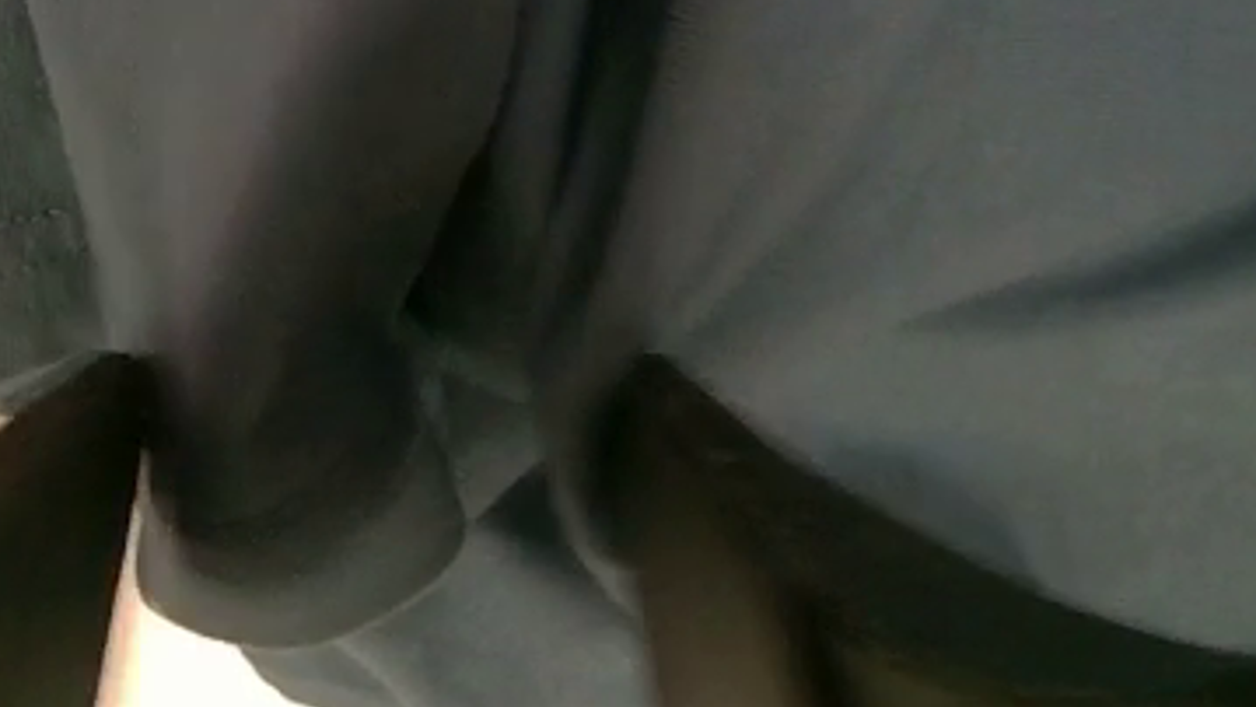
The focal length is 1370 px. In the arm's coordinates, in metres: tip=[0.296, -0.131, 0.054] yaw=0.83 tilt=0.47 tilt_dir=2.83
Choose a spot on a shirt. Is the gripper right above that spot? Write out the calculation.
Shirt: pixel (316, 491)
Where the gripper would land: (376, 378)
Gap right in the image ≈ -0.005 m
Gap up in the image ≈ -0.008 m
Image right, in the arm's axes = (cos(yaw), sin(yaw)) = (cos(0.83), sin(0.83)) = (0.675, 0.738)
Image up, in the arm's axes = (-sin(yaw), cos(yaw)) = (-0.738, 0.675)
Move = gap right × image right + gap up × image up = -0.005 × (0.675, 0.738) + (-0.008) × (-0.738, 0.675) = (0.003, -0.009) m
Goal = tip + move = (0.296, -0.131) + (0.003, -0.009) = (0.299, -0.140) m
Length of the move = √(0.003² + (-0.009)²) = 0.009 m
Lined up (within 0.02 m)? 0.009 < 0.02, so yes
